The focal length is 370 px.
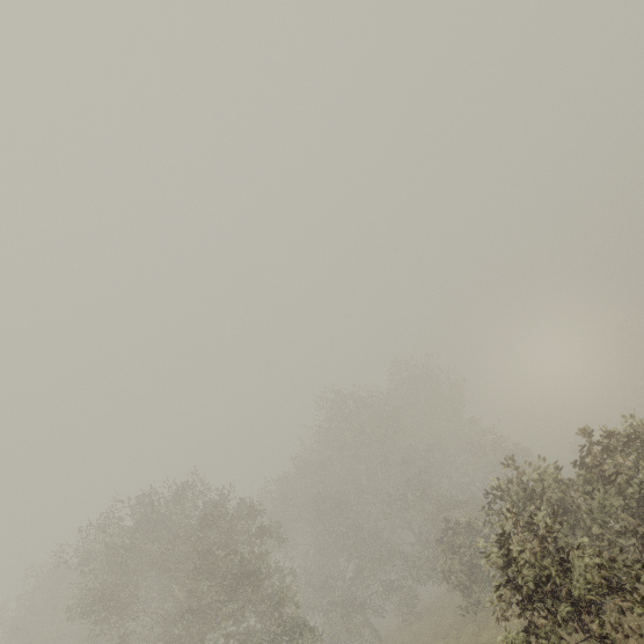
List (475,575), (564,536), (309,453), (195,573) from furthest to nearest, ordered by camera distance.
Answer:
(309,453) → (475,575) → (195,573) → (564,536)

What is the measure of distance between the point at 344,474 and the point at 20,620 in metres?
23.3

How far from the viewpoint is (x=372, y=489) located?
2830cm

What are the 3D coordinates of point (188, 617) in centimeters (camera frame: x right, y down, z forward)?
(-548, 1228, 1444)

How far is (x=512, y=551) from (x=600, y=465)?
3.85m

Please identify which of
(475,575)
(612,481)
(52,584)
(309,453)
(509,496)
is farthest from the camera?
(309,453)

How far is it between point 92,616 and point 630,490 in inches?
733

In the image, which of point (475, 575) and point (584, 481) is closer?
point (584, 481)

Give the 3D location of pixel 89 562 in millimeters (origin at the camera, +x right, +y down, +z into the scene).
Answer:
(-10492, 11039, 16032)

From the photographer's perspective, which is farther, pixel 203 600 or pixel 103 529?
pixel 103 529

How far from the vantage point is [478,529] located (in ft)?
54.8

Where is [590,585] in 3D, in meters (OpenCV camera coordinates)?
(4.03, 4.02, 5.39)

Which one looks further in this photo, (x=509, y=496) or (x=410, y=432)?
(x=410, y=432)

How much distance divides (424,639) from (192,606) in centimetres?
1159

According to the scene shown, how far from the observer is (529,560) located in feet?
20.9

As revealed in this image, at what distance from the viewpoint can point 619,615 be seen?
7.67 metres

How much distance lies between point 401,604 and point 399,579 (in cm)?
146

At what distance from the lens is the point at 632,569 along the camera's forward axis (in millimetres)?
5550

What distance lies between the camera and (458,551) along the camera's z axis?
15.6 meters

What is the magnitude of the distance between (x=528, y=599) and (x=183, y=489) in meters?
14.4

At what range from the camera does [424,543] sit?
27.3 m
